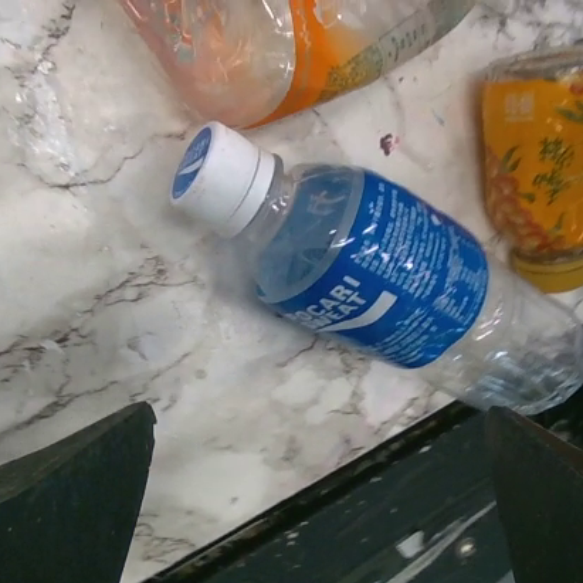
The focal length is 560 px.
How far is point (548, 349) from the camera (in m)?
0.247
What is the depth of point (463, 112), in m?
0.280
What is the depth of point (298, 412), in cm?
24.7
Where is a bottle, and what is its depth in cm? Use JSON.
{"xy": [349, 256], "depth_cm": 17.8}
